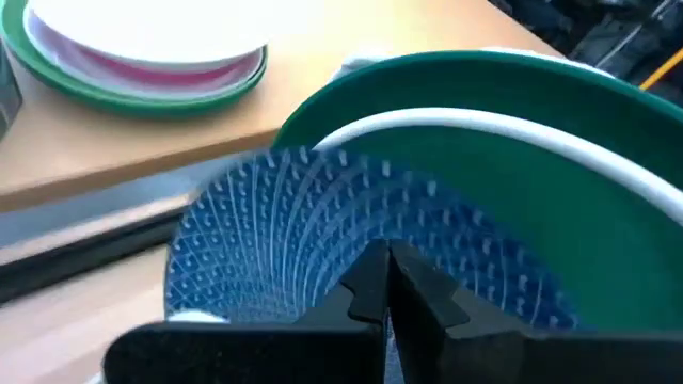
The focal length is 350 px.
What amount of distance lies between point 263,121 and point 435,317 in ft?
1.324

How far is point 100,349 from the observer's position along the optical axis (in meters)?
0.226

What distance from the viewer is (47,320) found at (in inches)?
8.92

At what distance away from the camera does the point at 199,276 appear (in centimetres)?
15.7

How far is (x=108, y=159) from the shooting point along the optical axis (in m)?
0.323

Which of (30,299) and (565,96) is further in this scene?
(30,299)

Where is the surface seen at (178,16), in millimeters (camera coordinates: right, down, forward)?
(-183, -198, 377)

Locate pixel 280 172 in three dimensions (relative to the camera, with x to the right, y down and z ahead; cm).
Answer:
(-2.7, -1.0, 14.3)

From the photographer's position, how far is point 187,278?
158 millimetres

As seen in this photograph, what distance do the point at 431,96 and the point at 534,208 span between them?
0.183 ft

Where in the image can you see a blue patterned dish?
(319, 230)

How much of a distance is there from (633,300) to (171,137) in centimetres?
38.9

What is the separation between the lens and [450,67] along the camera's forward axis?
121 millimetres

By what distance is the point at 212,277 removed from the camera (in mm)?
156

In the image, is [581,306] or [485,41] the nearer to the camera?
[581,306]

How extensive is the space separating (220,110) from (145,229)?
19.0 centimetres

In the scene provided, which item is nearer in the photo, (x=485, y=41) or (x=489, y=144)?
(x=489, y=144)

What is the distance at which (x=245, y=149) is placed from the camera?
0.414 m
